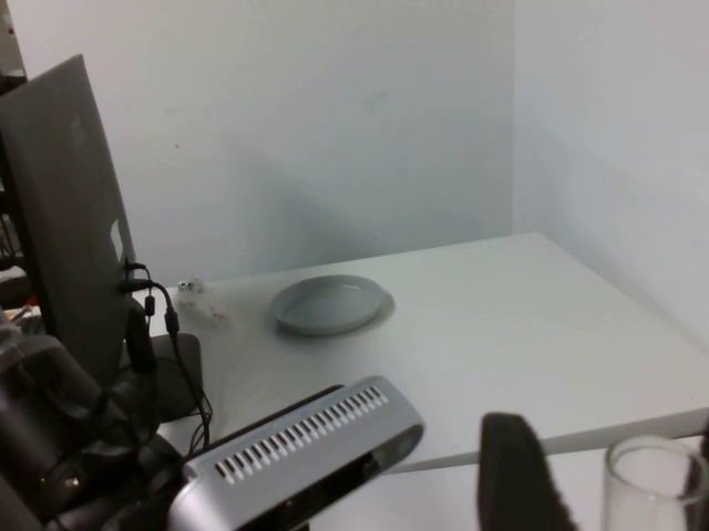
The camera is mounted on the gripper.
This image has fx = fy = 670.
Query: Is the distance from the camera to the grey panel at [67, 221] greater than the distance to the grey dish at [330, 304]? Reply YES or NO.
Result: NO
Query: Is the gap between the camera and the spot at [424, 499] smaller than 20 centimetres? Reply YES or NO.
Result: NO
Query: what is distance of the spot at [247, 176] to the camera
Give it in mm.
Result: 1160 millimetres.
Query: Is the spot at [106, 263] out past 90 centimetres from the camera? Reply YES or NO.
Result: NO
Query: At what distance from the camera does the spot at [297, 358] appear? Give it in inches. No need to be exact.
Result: The spot at [297, 358] sits about 33 inches away.
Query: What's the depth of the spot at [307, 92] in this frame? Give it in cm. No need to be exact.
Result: I'd estimate 110 centimetres.
